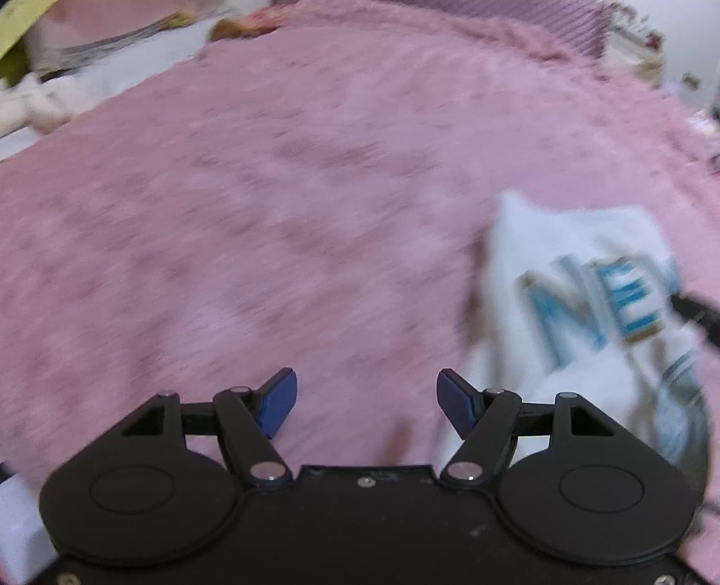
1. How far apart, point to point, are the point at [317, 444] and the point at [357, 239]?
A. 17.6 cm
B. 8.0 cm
A.
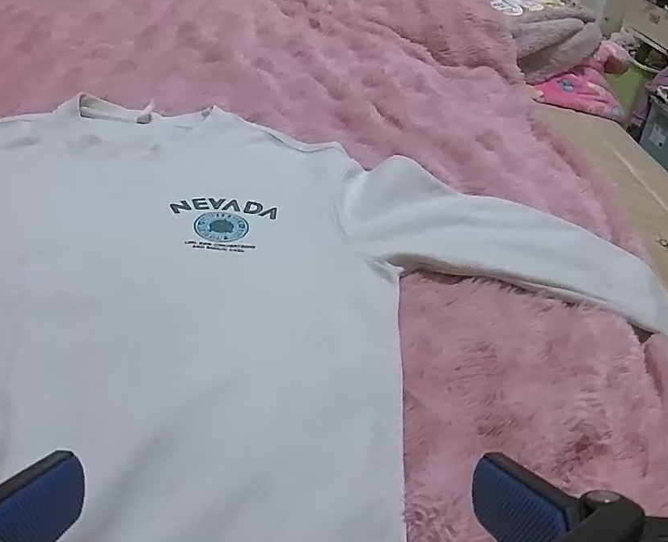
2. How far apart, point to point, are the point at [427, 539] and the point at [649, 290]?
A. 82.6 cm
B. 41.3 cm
B.
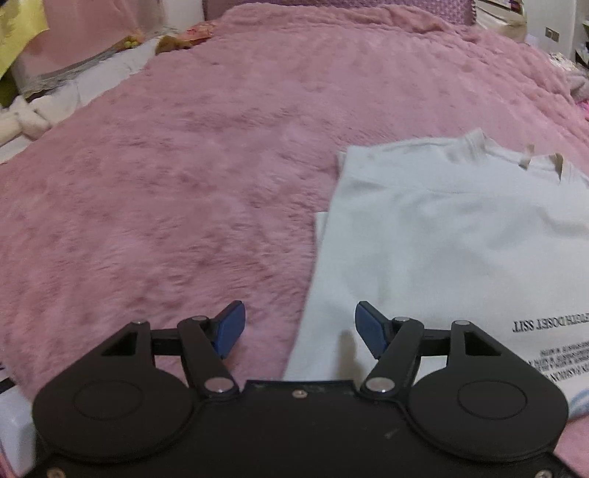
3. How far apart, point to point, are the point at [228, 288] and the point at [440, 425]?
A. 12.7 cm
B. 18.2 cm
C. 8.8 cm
B.
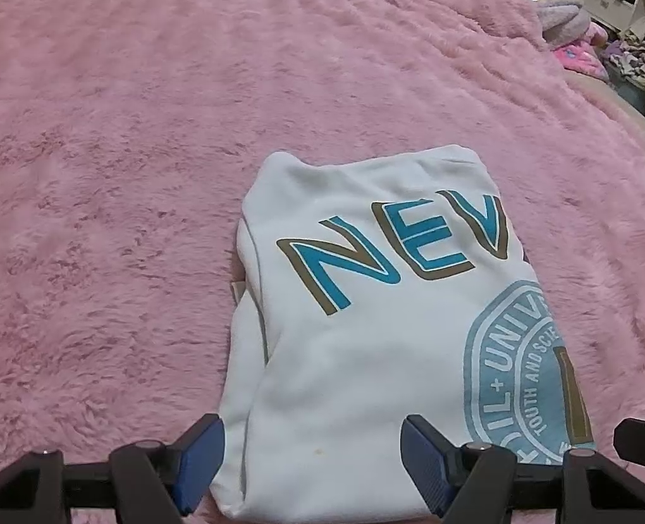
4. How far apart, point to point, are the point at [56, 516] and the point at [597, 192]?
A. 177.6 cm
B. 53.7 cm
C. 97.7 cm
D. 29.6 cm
B.
